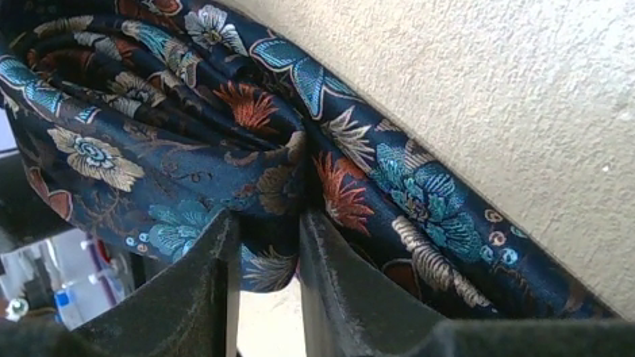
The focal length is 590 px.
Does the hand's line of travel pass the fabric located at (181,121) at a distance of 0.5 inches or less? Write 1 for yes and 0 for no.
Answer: 0
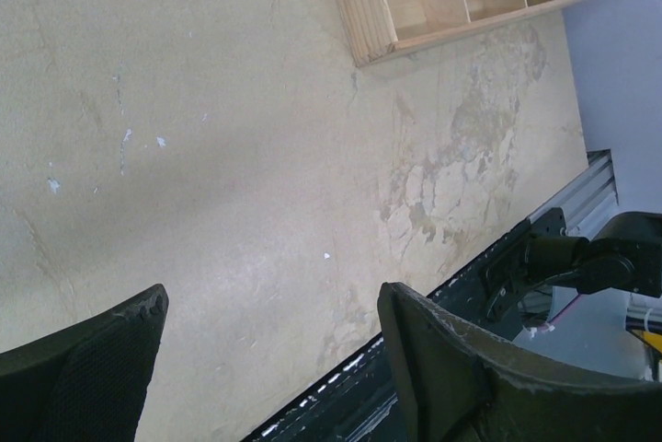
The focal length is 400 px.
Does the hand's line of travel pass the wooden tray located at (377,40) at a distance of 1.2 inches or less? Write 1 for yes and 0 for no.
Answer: 0
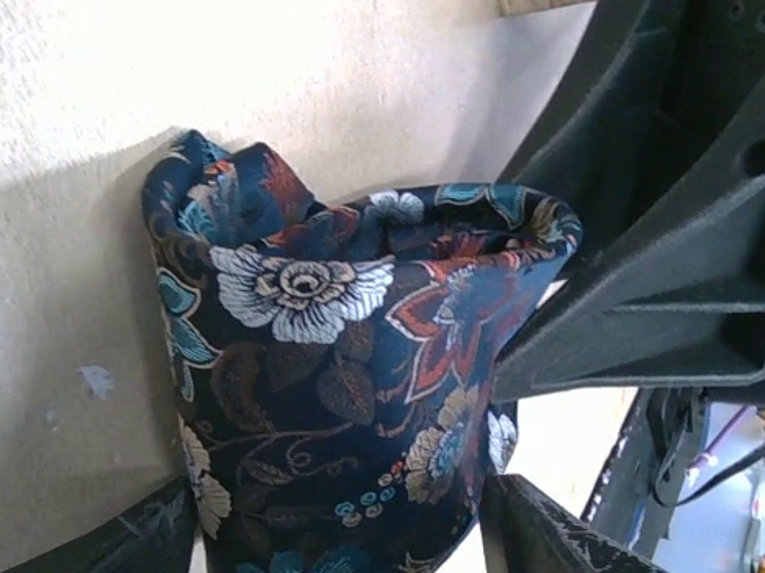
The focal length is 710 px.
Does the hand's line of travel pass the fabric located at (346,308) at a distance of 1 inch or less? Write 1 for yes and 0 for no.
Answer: 0
